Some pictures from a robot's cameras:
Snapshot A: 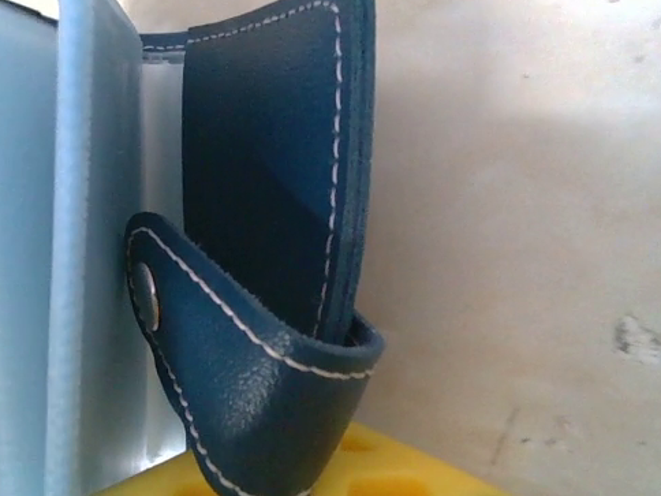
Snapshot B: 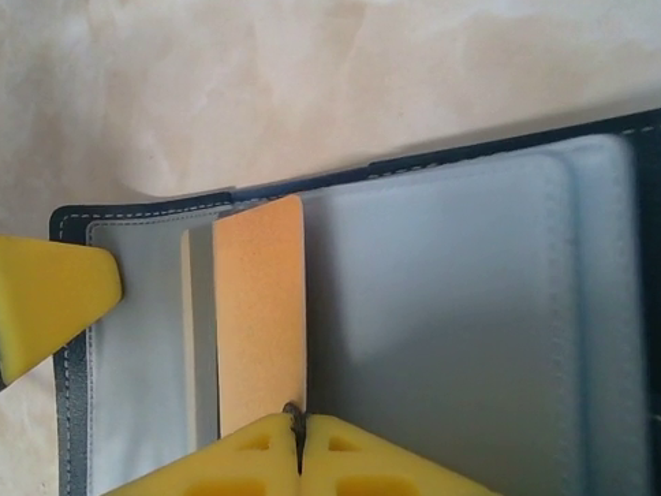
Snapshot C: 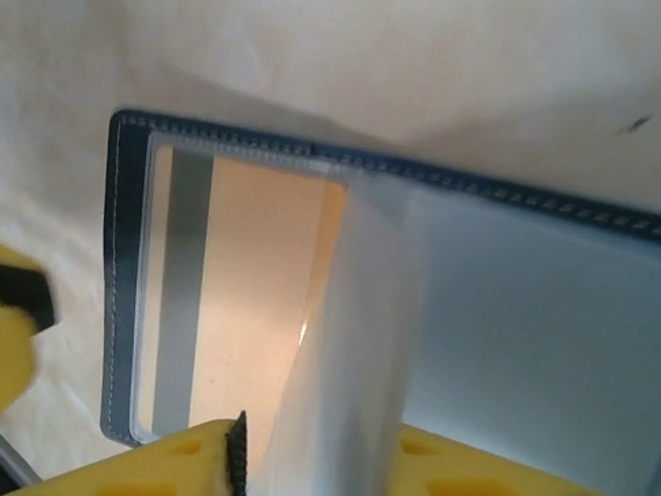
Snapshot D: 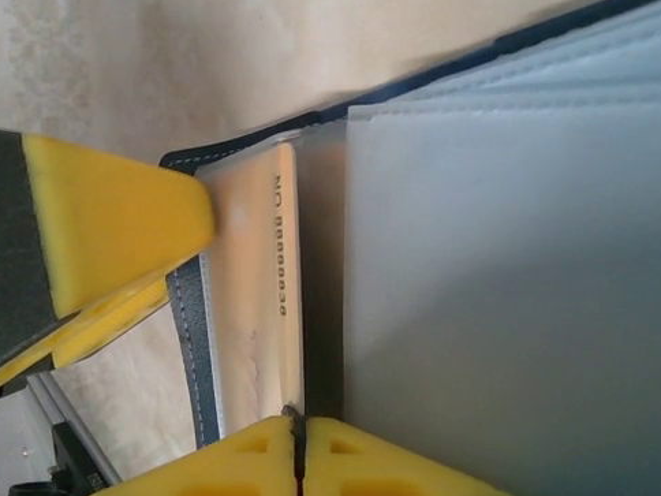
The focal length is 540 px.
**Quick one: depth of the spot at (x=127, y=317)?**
14.8 cm

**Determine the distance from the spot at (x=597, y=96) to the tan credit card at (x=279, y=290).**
5.8 cm

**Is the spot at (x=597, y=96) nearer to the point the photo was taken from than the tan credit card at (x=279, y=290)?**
yep

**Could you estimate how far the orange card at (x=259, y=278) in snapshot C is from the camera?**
13.5 cm

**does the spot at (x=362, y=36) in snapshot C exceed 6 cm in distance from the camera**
yep

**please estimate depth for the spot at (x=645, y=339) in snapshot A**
8.2 cm

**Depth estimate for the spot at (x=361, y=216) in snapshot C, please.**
12.3 cm

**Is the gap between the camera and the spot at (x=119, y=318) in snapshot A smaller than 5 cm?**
nope

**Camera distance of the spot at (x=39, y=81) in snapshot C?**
20.1 cm

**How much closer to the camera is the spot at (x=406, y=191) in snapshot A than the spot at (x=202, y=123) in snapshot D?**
5.6 cm

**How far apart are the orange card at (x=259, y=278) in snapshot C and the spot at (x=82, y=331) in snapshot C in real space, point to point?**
11.1 cm

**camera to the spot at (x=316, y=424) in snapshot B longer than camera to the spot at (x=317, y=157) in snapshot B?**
nope

